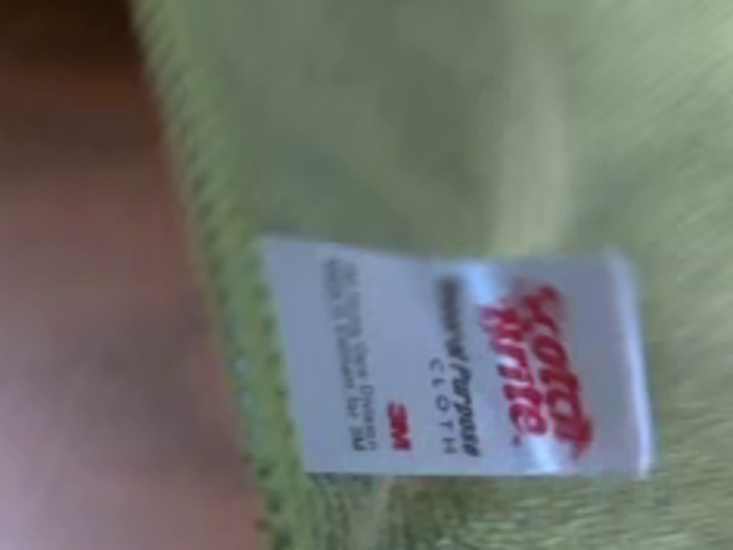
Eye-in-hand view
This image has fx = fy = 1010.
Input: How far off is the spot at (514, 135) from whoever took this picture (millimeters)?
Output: 157
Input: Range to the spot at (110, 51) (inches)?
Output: 6.0
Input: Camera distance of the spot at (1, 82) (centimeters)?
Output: 14.7
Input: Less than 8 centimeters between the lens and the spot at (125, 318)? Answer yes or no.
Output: No
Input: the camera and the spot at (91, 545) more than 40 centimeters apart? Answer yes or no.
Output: No
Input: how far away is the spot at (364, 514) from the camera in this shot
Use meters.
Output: 0.141
